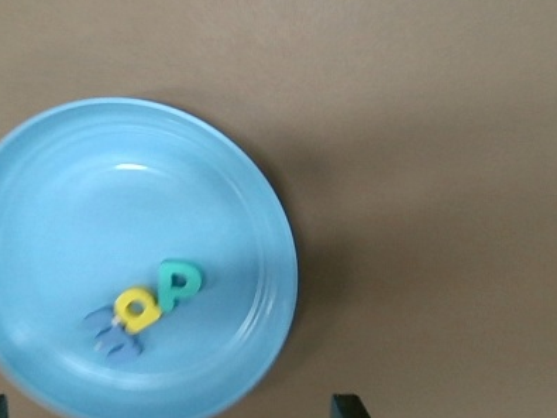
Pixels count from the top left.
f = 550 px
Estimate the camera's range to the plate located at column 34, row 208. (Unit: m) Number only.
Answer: 0.324
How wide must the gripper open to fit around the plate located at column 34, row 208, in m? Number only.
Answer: 0.197
